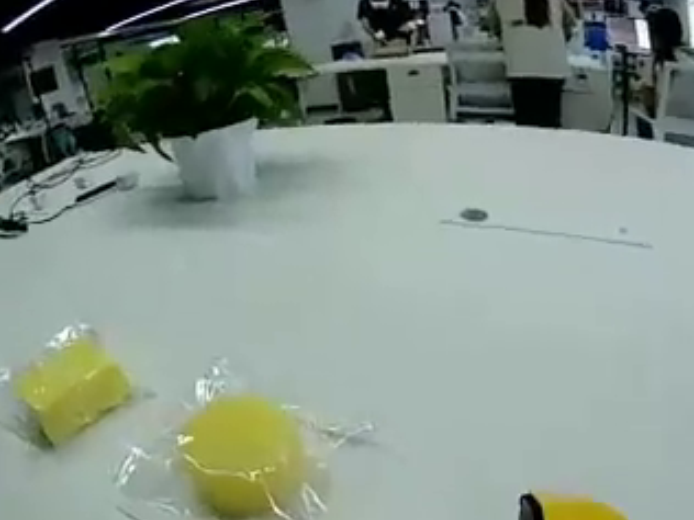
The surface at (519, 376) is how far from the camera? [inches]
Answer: 13.5
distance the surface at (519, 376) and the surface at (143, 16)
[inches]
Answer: 257.1
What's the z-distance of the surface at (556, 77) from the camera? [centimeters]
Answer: 243.6
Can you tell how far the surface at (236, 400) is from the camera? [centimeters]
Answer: 29.3
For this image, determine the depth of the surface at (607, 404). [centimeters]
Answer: 29.9
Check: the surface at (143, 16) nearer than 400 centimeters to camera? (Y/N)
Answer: N
